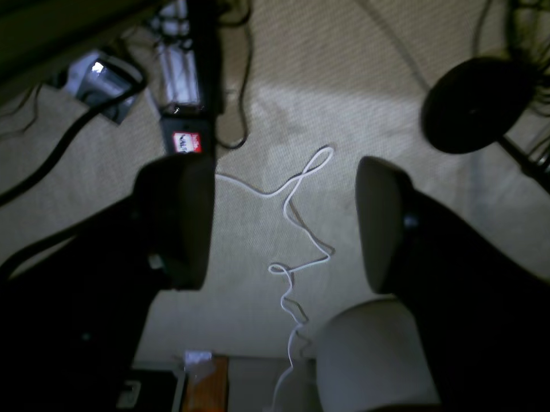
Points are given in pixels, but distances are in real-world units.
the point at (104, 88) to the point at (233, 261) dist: 59.3 cm
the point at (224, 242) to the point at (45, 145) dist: 51.2 cm
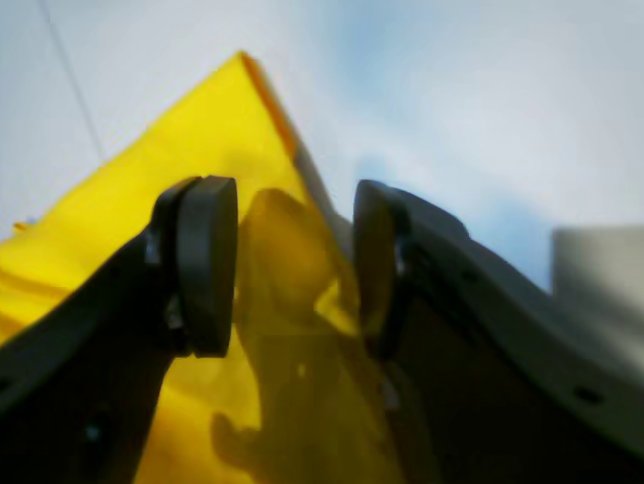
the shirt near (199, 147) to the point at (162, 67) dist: 3.9 cm
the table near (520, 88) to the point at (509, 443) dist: 8.1 cm
